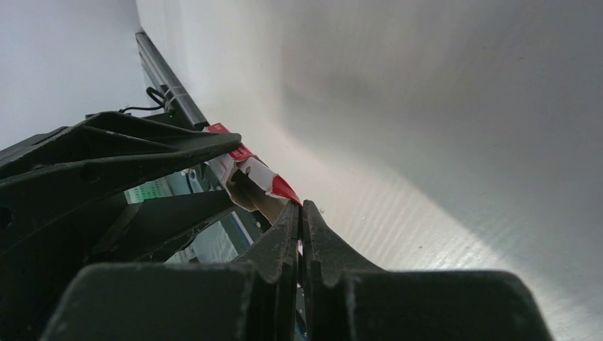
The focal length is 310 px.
Depth reading at the point at <340, 192> (cm)? Round it. Digits only.
20
Depth reading at the point at <275, 298> (cm)? Round it. Digits only.
5
Depth reading at the point at <410, 35> (cm)? Round it. Digits only.
12
